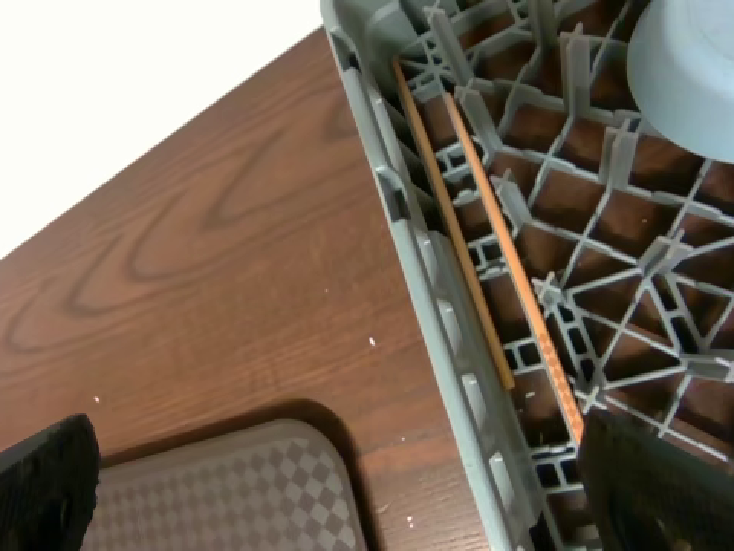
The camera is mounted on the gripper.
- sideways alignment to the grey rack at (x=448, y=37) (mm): right by 68
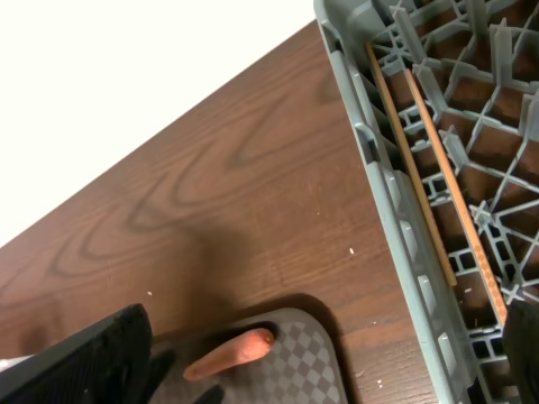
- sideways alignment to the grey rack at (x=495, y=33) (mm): right by 115
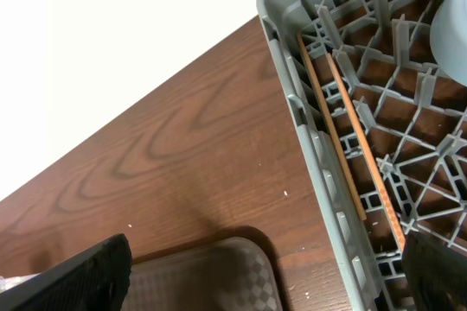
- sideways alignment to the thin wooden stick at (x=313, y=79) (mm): right by 62
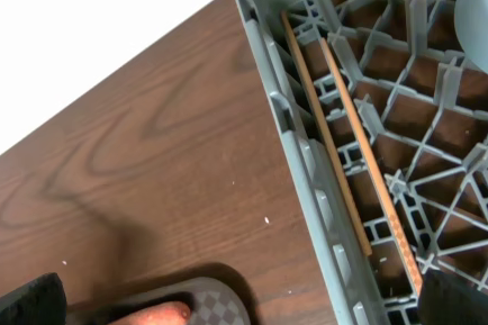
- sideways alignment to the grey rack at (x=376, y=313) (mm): right by 101
